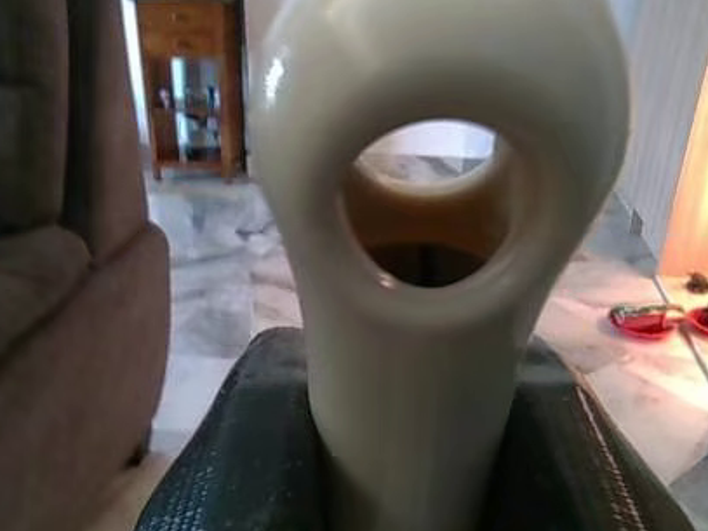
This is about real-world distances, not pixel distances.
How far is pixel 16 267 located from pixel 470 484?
83.9cm

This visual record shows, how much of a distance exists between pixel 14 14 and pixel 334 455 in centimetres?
92.1

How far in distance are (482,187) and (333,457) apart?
0.100 ft

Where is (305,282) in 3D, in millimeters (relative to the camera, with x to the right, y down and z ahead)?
(-4, 2, 63)

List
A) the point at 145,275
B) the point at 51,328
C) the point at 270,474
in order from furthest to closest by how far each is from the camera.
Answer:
1. the point at 145,275
2. the point at 51,328
3. the point at 270,474

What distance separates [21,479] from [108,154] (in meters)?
0.440

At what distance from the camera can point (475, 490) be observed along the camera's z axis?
73 mm

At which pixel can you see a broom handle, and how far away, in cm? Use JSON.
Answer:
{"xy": [437, 230], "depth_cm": 7.2}

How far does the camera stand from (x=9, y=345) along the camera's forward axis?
779mm

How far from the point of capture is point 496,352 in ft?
0.205

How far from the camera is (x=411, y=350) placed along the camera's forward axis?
0.061 metres

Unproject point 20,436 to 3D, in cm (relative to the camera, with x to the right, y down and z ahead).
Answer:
(-38.4, 19.6, 79.2)

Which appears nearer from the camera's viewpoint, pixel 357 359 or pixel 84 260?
pixel 357 359

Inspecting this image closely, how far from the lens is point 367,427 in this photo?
6.6 cm

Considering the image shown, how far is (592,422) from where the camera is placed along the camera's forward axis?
73mm

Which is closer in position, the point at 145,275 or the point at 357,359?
the point at 357,359

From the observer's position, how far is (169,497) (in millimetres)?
62

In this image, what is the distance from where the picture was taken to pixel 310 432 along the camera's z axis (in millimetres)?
69
